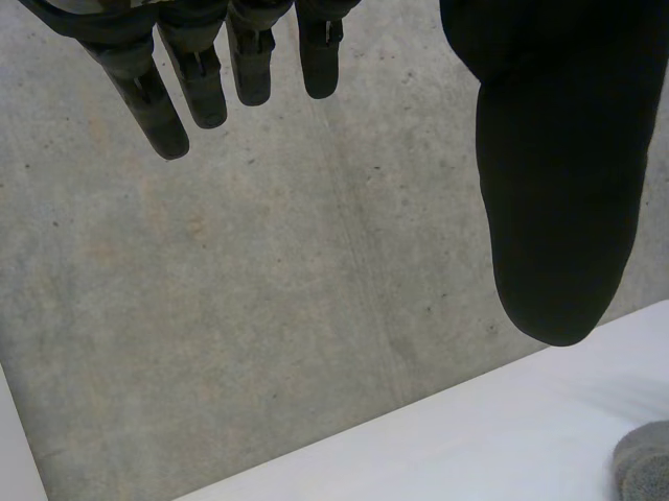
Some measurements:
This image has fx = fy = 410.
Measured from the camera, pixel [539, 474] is forty-nine centimetres away.
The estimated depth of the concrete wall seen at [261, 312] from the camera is sixty-nine centimetres.
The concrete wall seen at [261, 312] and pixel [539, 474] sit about forty-five centimetres from each other.
